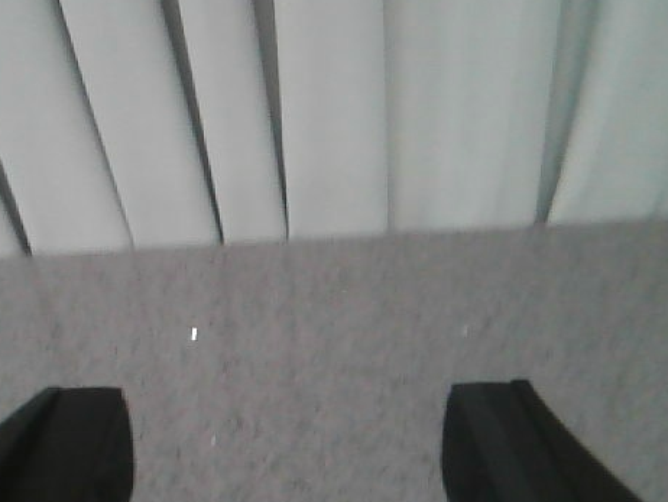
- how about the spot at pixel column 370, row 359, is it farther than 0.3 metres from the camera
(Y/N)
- Y
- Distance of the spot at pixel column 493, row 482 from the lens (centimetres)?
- Maybe 8.8 centimetres.
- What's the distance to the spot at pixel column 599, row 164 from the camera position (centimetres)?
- The depth is 63.7 centimetres.
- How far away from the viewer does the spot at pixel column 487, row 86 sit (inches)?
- 23.3 inches.
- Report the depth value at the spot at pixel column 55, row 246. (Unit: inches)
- Roughly 25.7 inches.
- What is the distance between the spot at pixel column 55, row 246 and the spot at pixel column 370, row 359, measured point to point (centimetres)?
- Looks like 31.9 centimetres.
